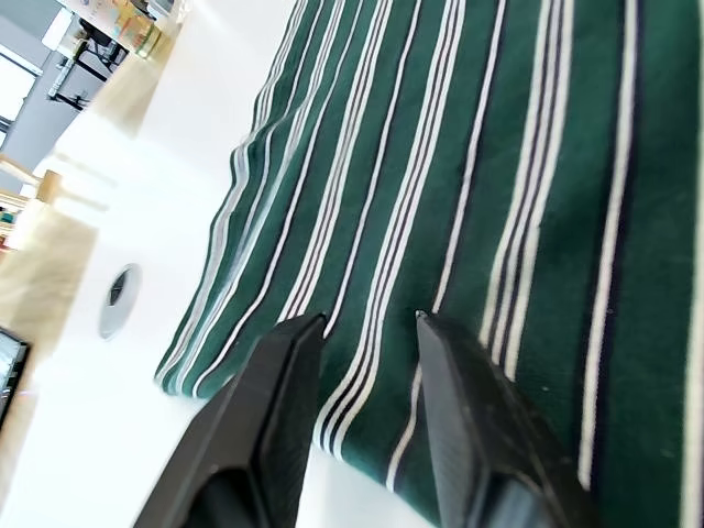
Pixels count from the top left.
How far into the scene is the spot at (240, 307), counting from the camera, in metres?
Around 0.159 metres.
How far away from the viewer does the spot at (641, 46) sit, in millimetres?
Around 92 millimetres.
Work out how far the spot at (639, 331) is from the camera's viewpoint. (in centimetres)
Around 7.6 centimetres.
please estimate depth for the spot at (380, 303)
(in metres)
Around 0.112 metres.
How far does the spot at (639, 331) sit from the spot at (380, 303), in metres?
Around 0.068 metres.
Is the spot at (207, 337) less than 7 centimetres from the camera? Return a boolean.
False
